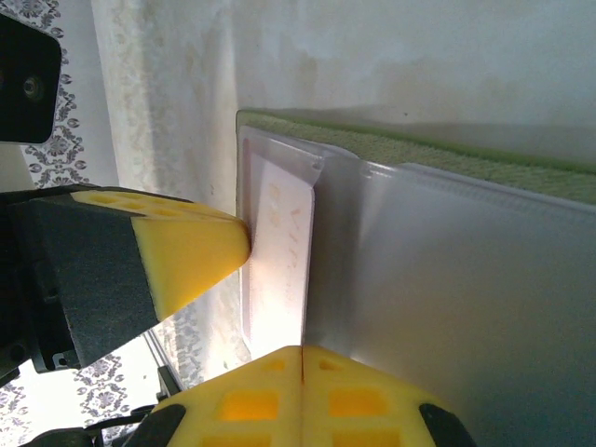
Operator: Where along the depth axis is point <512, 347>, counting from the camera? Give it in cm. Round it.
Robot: Roughly 7 cm.
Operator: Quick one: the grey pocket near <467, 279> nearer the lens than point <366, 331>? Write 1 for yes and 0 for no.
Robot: 1
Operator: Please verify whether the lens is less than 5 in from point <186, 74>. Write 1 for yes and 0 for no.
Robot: 0
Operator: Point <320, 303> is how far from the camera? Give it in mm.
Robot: Roughly 112 mm.
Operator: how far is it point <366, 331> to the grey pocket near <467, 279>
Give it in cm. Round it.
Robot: Roughly 3 cm.
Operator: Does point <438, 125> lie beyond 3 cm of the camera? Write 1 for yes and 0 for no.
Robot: 1
